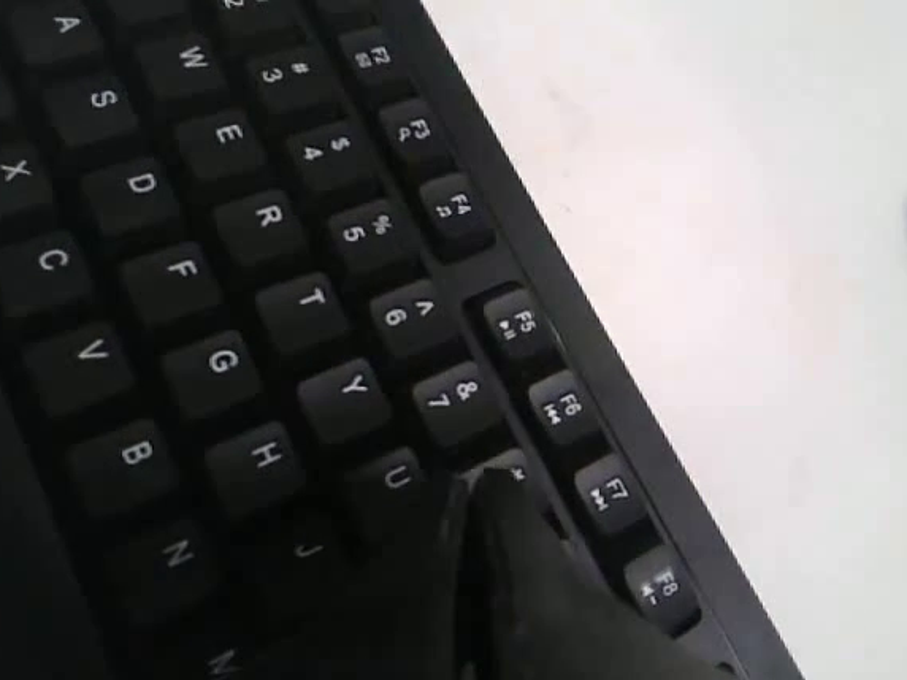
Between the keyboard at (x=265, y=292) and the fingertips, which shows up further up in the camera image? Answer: the keyboard at (x=265, y=292)
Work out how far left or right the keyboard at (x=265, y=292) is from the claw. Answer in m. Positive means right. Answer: -0.037
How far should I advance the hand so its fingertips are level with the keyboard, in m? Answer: 0.040
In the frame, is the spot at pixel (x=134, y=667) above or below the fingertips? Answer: below
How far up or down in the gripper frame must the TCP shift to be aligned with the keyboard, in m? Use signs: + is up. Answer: 0.032
